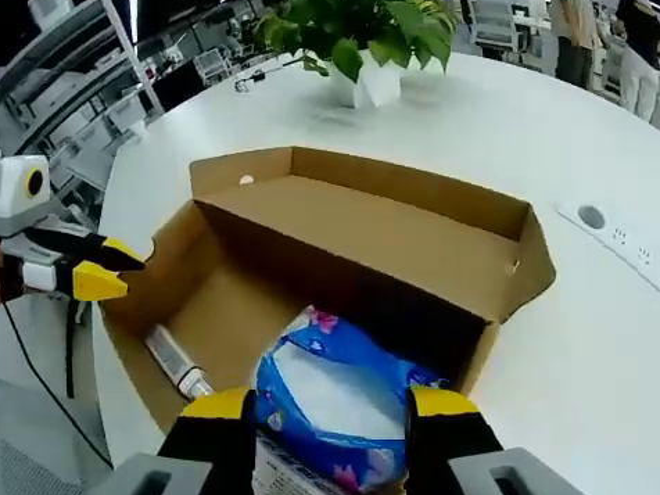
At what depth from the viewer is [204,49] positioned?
4.448m

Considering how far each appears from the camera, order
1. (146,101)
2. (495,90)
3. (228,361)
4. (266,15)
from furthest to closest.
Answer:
(146,101), (495,90), (266,15), (228,361)

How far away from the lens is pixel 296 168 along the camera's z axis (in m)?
0.371

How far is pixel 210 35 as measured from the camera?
169.96 inches

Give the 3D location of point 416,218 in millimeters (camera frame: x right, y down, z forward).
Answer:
(79, -27, 259)

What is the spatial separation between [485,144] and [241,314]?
397 mm

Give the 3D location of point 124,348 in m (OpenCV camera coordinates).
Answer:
(-0.176, 0.084, 0.194)

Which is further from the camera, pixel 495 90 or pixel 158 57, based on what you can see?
pixel 158 57

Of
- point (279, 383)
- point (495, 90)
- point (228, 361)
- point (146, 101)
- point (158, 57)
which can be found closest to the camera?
point (279, 383)

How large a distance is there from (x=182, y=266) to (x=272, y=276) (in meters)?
0.103

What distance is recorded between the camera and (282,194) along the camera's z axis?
0.295 m

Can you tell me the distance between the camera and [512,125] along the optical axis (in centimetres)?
39.5

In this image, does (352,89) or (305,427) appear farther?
(352,89)

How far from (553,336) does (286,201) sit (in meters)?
0.272

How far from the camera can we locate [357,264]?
176 millimetres

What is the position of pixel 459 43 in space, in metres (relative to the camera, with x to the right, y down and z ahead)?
(1.652, -2.647, 2.821)

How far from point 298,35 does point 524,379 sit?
0.562 m

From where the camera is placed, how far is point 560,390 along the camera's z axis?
153 mm

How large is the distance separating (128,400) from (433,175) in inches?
15.85

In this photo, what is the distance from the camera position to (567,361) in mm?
165

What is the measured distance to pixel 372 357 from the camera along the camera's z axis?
0.554 ft

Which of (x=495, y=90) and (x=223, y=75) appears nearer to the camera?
(x=495, y=90)

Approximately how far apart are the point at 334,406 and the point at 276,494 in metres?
0.063
